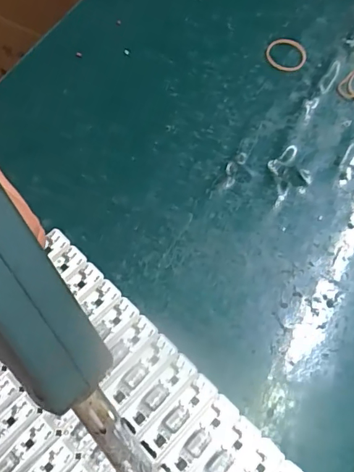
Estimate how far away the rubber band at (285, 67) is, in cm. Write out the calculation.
Endpoints: (264, 55), (306, 55)
True size ~ 3.2 cm
Size in the image = 306 - 264 = 42 px
Focal length ~ 460 px
Depth = focal length * true size / size in the image = 460 * 3.2 / 42 = 35.0 cm
